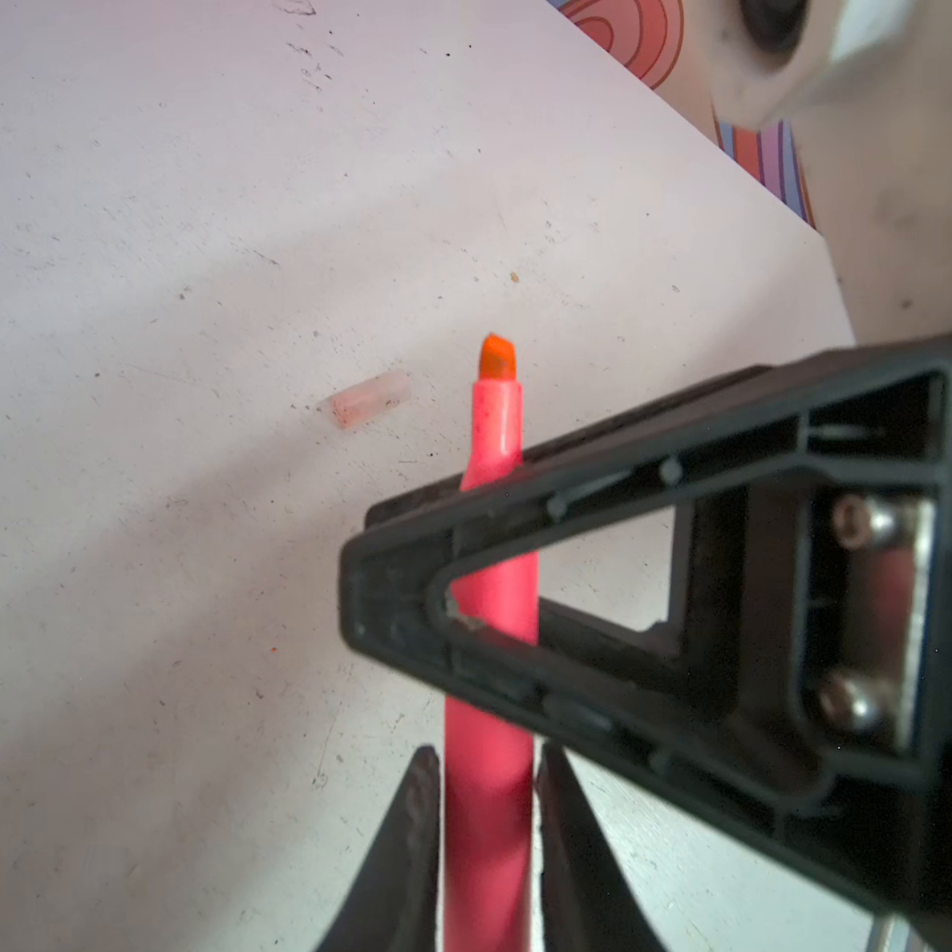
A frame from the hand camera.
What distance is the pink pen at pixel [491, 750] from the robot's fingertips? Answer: roughly 12 millimeters
